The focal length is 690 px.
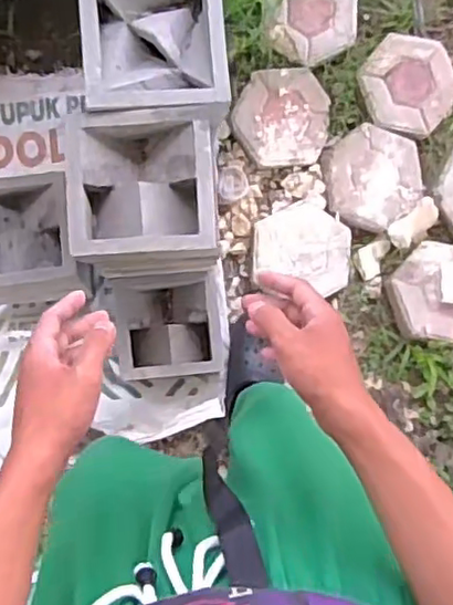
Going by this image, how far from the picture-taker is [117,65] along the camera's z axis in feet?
3.118

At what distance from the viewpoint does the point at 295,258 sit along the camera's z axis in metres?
1.386

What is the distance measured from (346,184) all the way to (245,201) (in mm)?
207

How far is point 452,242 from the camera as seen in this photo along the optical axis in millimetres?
1437

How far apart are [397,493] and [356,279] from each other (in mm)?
977

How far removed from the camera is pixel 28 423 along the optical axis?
1.612 feet

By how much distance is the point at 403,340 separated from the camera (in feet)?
4.627

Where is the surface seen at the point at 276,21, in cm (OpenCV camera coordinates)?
(10.0, -56.2, 135.6)

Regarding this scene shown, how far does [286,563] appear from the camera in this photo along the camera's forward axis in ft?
1.595

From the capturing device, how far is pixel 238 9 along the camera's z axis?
1.334 metres

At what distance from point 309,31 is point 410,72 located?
0.224 meters

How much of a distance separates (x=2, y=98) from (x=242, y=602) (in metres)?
1.251

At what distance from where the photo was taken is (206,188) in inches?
37.15

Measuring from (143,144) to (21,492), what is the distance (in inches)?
25.44

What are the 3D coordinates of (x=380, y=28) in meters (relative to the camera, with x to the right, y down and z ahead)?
(0.318, -0.569, 1.408)

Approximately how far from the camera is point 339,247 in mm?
1392

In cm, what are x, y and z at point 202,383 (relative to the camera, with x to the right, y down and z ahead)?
(-4.9, 16.1, 141.3)
